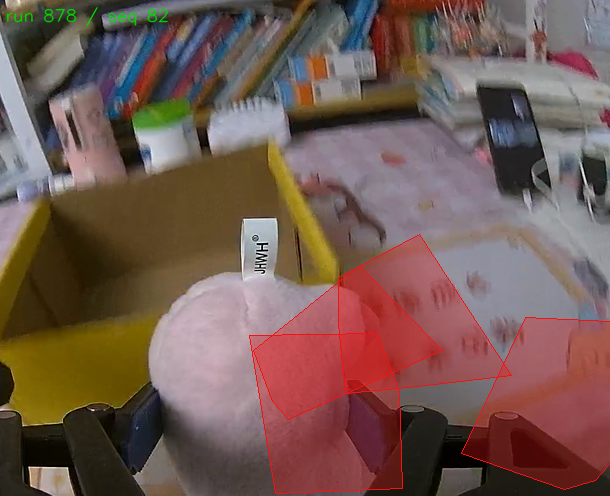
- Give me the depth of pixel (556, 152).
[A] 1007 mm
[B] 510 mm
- [B] 510 mm
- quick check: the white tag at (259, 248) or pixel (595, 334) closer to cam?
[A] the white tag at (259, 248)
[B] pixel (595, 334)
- [A] the white tag at (259, 248)
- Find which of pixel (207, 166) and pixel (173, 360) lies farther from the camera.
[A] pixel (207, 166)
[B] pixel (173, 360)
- [A] pixel (207, 166)
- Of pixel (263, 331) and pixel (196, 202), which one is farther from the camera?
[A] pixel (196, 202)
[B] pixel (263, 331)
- [A] pixel (196, 202)
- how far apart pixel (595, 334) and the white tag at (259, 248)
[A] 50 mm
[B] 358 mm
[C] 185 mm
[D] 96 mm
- [B] 358 mm
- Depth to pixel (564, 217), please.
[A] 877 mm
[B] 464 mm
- [B] 464 mm
